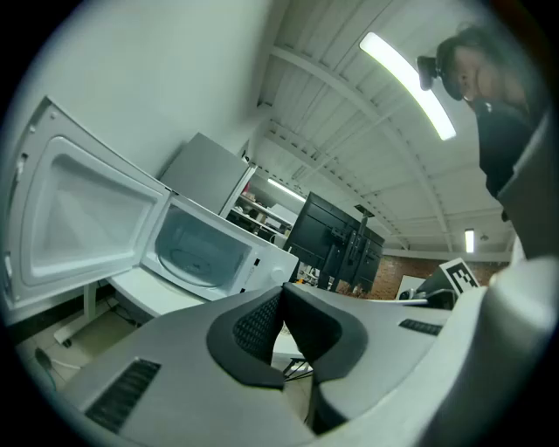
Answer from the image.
[request] Estimate the real-world distance between the surface at x=220, y=120 and the point @ x=193, y=260.
[reply] 1.31 meters
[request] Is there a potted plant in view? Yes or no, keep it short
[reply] No, no potted plant visible.
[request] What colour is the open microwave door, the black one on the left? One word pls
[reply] White
[request] Tell me the distance from the camera to the point @ x=193, y=260.
[reply] 0.46 meters
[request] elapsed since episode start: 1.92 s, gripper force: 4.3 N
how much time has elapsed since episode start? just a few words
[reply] 1.92 s elapsed
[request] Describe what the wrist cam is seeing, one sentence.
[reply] A fisheye view of a workshop-like room with an open white microwave on the left, the gripper's dark fingers at the bottom centre, monitors behind it, and a person wearing something on their head at the upper right.
